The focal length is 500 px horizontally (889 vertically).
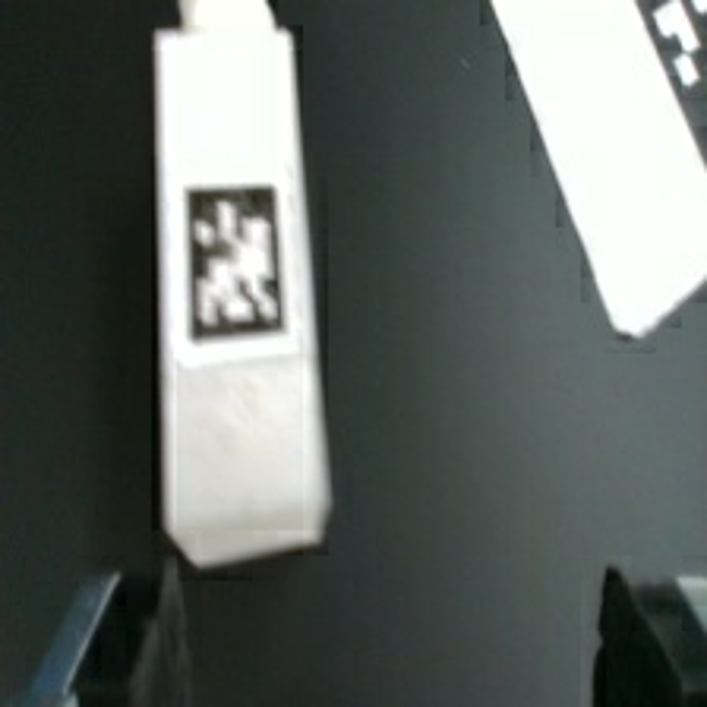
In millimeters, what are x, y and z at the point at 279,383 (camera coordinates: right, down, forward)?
(-17, 4, 104)

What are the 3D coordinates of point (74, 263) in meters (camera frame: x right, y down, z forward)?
(-0.076, -0.013, 0.133)

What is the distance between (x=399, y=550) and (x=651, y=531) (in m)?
0.074

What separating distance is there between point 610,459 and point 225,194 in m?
0.115

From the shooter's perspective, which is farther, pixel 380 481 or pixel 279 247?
pixel 380 481

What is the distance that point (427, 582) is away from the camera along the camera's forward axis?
0.131m

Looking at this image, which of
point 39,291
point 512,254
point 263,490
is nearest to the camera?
point 263,490

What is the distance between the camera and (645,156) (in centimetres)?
16.8

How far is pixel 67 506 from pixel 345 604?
6.9cm

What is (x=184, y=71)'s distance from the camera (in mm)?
115

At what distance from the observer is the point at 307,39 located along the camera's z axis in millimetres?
158

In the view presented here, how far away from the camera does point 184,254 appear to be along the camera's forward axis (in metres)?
0.106

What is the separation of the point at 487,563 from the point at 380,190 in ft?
0.223

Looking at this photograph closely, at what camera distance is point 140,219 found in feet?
0.453

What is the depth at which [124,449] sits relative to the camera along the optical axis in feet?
0.414

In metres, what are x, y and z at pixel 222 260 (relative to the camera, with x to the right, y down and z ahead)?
(-0.029, -0.011, 0.107)

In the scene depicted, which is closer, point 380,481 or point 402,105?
point 380,481

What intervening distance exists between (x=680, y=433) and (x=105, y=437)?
162 millimetres

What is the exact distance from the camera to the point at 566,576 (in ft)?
0.450

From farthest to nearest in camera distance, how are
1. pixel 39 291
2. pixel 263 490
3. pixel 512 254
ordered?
pixel 512 254 → pixel 39 291 → pixel 263 490

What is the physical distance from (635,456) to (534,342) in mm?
34

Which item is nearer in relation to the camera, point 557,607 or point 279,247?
point 279,247

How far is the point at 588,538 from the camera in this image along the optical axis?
0.140m
